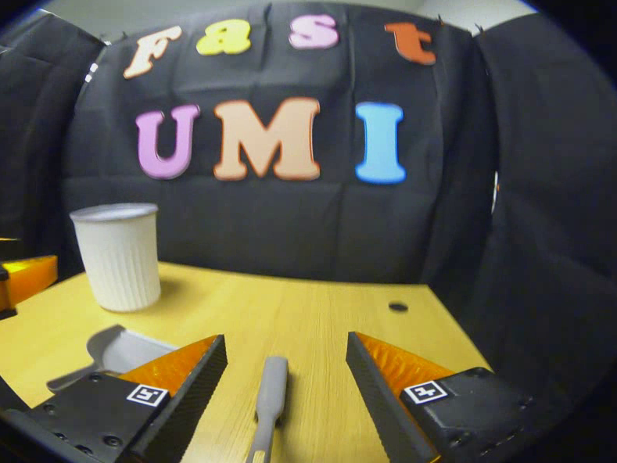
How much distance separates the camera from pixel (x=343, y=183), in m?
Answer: 0.584 m
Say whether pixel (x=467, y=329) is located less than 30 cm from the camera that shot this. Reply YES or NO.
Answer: NO
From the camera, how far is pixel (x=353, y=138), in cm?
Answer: 55.2 cm
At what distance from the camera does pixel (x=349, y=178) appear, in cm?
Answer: 58.0 cm
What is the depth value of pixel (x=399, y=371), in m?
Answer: 0.093 m
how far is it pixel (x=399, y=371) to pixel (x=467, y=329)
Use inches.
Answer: 29.3 in
